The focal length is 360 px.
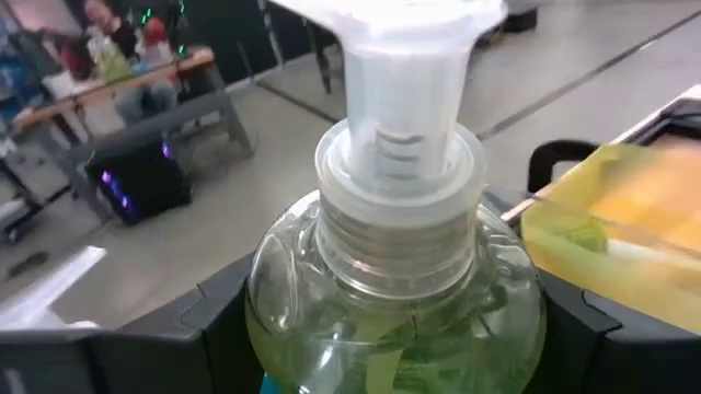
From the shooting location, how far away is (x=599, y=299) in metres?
0.070

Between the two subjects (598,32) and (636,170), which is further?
(598,32)

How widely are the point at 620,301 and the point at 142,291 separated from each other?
219.4cm

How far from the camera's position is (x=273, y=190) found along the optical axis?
2.521 metres

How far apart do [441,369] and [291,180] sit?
2572 millimetres

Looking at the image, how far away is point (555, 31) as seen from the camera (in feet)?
12.657

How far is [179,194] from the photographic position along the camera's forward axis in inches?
102.78

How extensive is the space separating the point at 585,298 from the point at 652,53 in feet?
12.543

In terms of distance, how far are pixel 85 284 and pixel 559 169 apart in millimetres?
2553

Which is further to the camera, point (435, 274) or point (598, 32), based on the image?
point (598, 32)

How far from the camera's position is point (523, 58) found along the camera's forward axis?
11.199ft

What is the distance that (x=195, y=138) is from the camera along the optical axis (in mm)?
3221

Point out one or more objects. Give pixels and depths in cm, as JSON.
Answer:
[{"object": "rounded shoulder", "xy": [274, 297], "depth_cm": 7.8}]

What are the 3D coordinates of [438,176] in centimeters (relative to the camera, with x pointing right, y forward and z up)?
(1.6, 6.8, 0.4)

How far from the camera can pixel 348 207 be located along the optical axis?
0.068 m

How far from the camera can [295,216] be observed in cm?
8.5

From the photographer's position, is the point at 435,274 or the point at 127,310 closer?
the point at 435,274

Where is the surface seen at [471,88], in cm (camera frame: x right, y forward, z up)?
(106.6, 316.7, 100.2)
